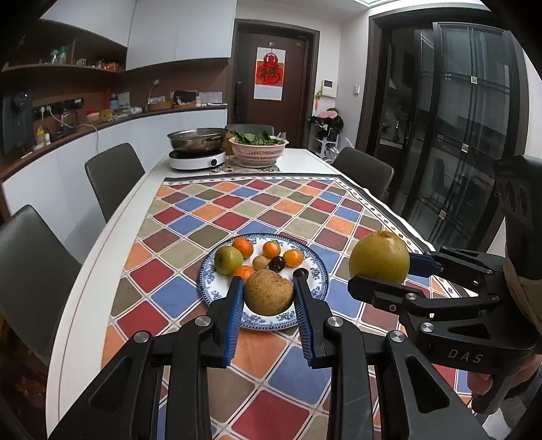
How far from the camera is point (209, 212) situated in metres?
0.517

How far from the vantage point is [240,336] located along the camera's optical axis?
0.838 ft

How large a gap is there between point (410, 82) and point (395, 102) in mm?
366

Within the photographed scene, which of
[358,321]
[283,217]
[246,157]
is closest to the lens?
[358,321]

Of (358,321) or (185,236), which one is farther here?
(185,236)

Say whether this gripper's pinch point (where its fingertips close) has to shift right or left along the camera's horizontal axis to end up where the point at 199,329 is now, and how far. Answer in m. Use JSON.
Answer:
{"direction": "left", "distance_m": 0.027}

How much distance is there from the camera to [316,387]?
198 millimetres

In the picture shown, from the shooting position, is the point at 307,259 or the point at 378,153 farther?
the point at 378,153

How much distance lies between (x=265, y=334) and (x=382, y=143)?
7.387 ft

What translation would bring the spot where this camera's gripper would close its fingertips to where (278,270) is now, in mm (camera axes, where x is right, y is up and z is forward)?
(17, -35, 220)

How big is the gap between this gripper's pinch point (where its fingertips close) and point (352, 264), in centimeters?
6.1

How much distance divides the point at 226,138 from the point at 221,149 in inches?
2.43

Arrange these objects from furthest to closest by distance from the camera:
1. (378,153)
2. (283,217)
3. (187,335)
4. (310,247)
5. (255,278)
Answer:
1. (378,153)
2. (283,217)
3. (310,247)
4. (255,278)
5. (187,335)

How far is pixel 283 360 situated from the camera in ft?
0.752

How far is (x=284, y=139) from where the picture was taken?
104.8 centimetres

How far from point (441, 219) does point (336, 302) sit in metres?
1.345

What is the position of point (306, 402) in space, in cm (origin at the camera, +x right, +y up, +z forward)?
(4.5, -20.4, 18.0)

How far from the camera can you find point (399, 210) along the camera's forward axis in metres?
1.529

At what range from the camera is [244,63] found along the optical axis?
175.0cm

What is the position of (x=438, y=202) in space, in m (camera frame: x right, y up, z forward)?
(1.189, 0.196, 1.093)

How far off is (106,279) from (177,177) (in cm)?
51.3

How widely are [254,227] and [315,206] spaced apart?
20.8cm

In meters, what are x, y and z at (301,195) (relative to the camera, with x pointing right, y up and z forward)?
(0.101, 0.108, 0.636)

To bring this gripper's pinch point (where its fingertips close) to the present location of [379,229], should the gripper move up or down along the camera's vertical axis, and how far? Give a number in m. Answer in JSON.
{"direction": "up", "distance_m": 0.037}

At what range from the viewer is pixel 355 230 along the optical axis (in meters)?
0.496

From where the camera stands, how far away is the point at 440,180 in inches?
41.27

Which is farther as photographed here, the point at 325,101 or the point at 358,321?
the point at 325,101
